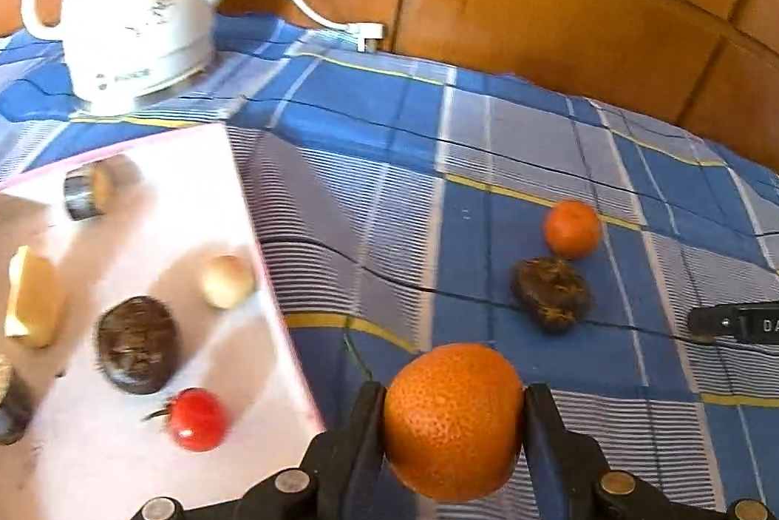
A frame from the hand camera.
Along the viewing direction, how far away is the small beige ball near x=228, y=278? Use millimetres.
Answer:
194 millimetres
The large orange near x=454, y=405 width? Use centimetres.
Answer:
3.2 centimetres
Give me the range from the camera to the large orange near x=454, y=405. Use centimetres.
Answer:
9.8 centimetres
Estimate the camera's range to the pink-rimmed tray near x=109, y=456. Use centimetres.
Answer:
14.2 centimetres
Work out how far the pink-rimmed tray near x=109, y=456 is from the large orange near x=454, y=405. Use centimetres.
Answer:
16.1 centimetres
